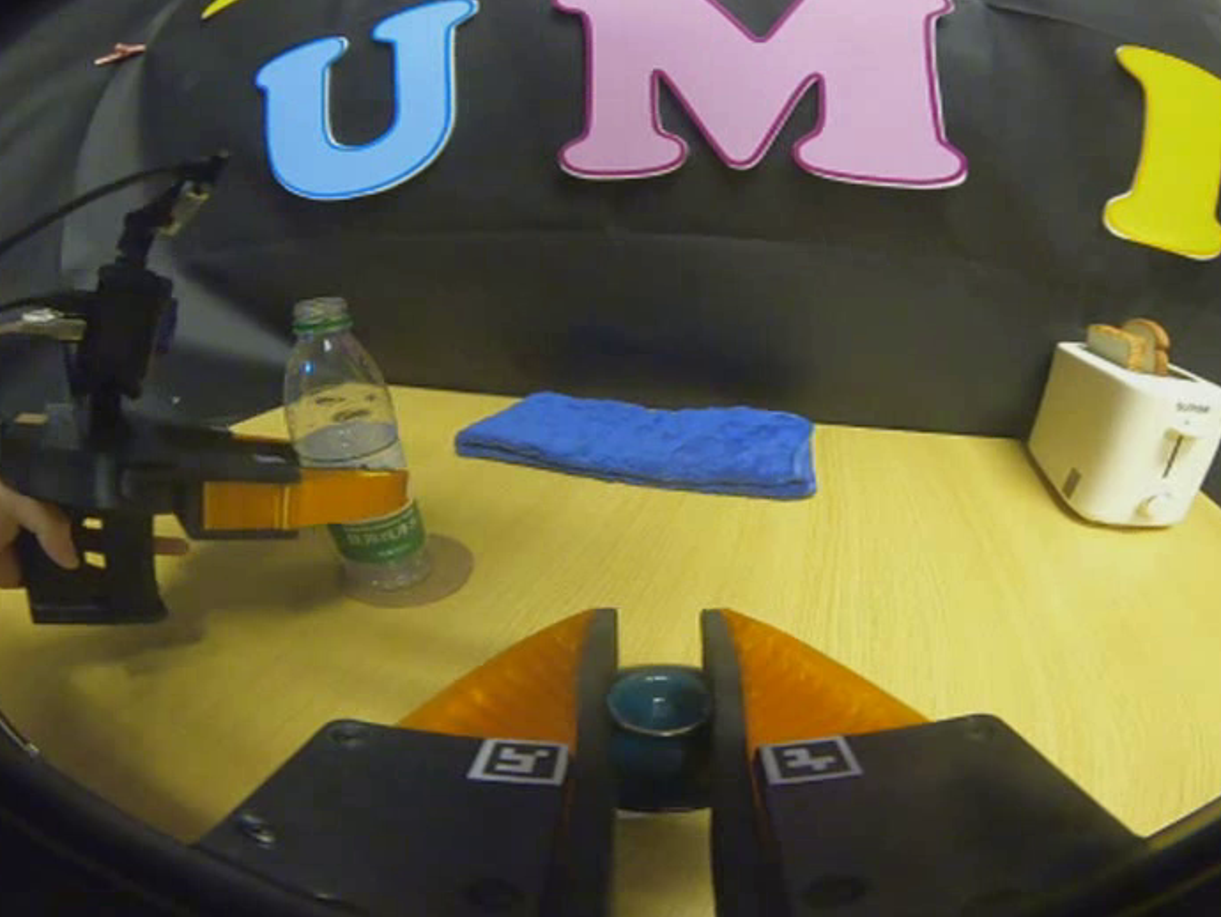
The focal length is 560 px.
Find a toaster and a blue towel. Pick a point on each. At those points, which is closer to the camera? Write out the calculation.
Toaster: at (1128, 432), depth ~ 34.4 cm
Blue towel: at (643, 445), depth ~ 54.8 cm
Compare the depths: 34.4 < 54.8
Answer: toaster
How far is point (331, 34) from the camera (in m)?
0.480
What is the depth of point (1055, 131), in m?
0.381
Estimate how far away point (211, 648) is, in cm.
24.3
